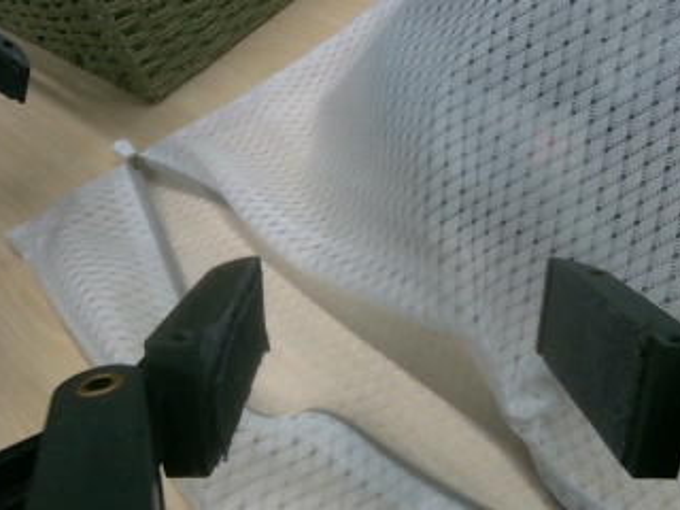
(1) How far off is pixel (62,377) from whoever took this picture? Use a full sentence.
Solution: From the viewpoint of this photo, pixel (62,377) is 8.3 in away.
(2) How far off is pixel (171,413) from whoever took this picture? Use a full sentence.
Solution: From the viewpoint of this photo, pixel (171,413) is 2.8 in away.
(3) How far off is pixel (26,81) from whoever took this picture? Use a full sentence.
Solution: From the viewpoint of this photo, pixel (26,81) is 8.0 in away.
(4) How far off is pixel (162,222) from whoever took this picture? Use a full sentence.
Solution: From the viewpoint of this photo, pixel (162,222) is 9.8 in away.
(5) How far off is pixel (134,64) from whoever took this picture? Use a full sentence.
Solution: From the viewpoint of this photo, pixel (134,64) is 11.3 in away.
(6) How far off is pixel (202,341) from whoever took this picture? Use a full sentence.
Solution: From the viewpoint of this photo, pixel (202,341) is 2.8 in away.
